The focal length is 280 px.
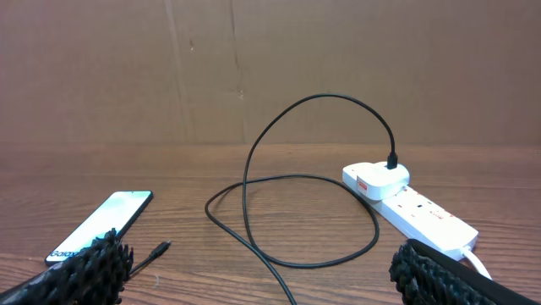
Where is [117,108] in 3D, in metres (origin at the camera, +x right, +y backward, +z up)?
(-0.376, -0.683, 0.106)

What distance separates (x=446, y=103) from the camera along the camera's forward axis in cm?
55.7

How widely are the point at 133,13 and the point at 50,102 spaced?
348 millimetres

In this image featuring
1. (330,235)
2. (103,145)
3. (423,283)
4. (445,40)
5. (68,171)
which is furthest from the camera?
(103,145)

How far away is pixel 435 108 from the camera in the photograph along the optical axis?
563 millimetres

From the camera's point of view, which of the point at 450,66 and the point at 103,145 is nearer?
the point at 450,66

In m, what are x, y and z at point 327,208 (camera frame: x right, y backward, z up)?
(0.090, -0.416, -0.087)

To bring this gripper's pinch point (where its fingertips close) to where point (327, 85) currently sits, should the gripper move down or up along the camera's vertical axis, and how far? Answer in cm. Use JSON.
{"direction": "up", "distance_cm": 17.3}

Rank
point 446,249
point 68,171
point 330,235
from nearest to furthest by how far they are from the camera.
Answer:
point 446,249 → point 330,235 → point 68,171

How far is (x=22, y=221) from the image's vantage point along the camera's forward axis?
0.439 m

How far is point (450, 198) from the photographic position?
415mm

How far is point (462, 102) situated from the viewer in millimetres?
551

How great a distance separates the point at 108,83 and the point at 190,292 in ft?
1.860

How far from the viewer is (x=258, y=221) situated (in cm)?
40.0

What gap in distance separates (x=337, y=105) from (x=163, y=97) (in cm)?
40.4

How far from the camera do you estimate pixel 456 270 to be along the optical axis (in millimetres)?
70

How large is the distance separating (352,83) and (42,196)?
0.642 m

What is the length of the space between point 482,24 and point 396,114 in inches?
8.25

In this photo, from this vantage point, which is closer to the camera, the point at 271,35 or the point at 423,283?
the point at 423,283

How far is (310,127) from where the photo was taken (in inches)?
24.53

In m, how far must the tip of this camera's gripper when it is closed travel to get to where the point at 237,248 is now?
0.278

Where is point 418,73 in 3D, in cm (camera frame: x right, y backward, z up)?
(30.0, -54.3, 15.5)

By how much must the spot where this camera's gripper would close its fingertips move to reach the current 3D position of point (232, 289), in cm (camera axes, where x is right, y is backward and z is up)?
(-3.8, -20.5, -11.6)

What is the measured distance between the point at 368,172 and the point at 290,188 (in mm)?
136

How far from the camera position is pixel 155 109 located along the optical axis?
66.7 cm

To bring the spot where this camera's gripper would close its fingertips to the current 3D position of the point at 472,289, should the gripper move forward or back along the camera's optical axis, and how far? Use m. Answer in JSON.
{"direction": "back", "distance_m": 0.031}

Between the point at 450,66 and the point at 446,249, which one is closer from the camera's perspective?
the point at 446,249
